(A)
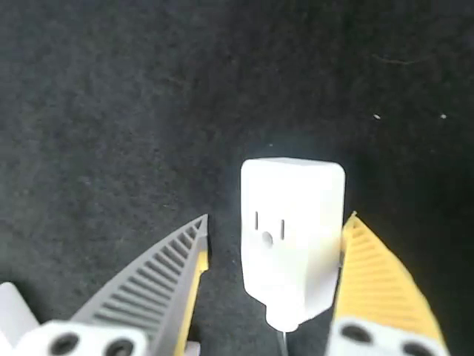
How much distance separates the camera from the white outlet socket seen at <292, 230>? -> roughly 4.1 inches
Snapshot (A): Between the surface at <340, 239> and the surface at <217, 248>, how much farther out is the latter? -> roughly 1.1 inches
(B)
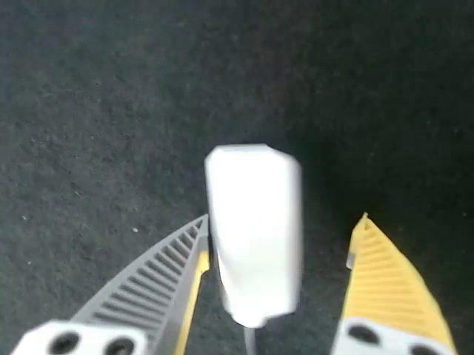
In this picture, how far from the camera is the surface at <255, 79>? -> roughly 4.9 inches
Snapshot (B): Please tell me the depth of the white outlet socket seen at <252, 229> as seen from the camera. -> roughly 4.4 inches
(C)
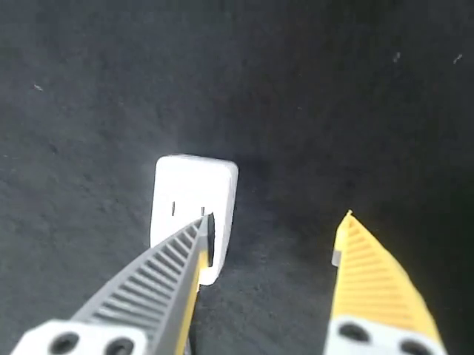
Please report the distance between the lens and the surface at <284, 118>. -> roughly 5.6 inches
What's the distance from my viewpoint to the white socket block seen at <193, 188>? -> roughly 5.4 inches
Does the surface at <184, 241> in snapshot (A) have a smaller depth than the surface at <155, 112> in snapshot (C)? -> yep
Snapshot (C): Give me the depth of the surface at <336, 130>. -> roughly 5.4 inches
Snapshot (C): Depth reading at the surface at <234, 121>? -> roughly 5.7 inches
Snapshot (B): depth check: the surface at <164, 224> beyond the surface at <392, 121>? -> yep
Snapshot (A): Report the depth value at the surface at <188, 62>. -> roughly 5.1 inches
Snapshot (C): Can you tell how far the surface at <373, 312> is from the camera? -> roughly 3.5 inches
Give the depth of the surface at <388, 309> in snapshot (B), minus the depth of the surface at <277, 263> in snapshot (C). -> -2.6 inches
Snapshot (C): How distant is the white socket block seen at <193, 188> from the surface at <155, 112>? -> roughly 1.6 inches
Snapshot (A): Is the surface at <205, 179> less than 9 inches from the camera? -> yep
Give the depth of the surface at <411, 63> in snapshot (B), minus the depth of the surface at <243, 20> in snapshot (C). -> -1.0 inches
